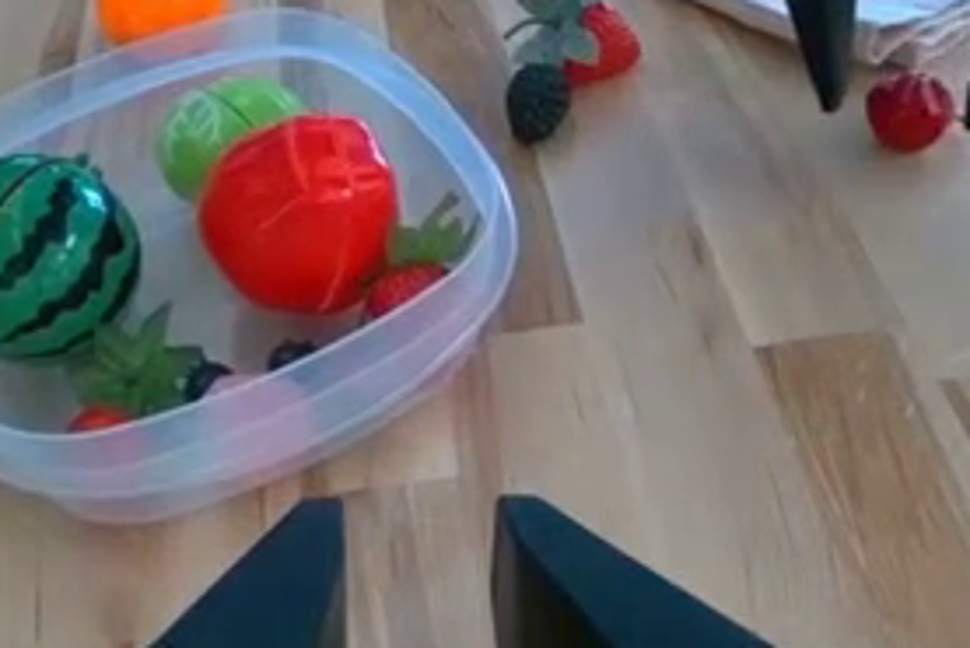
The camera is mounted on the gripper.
If you average the pixel positions of the red ball at <299, 194> and the striped melon, is the result to the right or left of the striped melon?
1. right
2. left
1

If the image were flipped so that left becomes right, which side of the strawberry at <579, 43> would the striped melon be on, right or left?
1. right
2. left
1

A vertical line sweeps across the photo from left to right. Which does it reach last, the red ball at <299, 194> or the strawberry at <579, 43>?
1. the strawberry
2. the red ball
1

If you crop this photo from the bottom edge upward, is the red ball at <299, 194> the last of the two to be cut away, compared with the strawberry at <579, 43>?
1. yes
2. no
2

